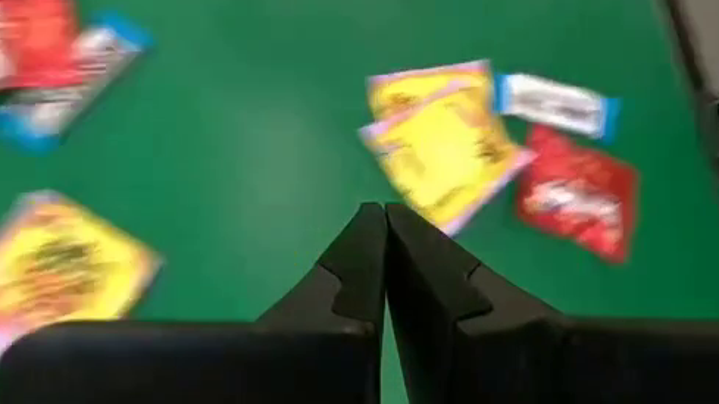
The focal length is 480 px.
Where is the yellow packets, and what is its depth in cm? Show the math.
Location: (441, 143)
Opposite edges: (414, 106), (485, 200)
Size in the image = sqrt((485 - 414)**2 + (200 - 106)**2) = 118 px
Physical size ~ 7.5 cm
Distance from the camera = focal length * physical size / size in the image = 480 * 7.5 / 118 = 30.5 cm
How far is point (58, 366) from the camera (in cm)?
3.5
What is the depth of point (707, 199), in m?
0.34
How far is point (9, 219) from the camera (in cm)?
25.6
